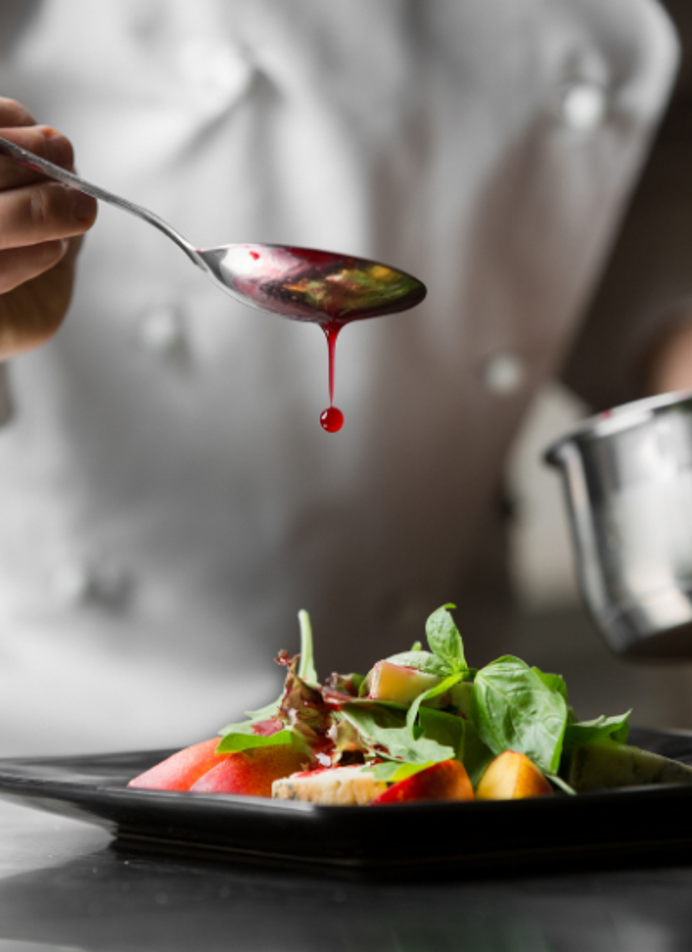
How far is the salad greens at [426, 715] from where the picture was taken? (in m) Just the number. 0.421
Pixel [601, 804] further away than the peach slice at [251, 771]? no
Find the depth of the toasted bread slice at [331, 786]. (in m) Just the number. 0.396
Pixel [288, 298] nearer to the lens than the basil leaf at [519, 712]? no
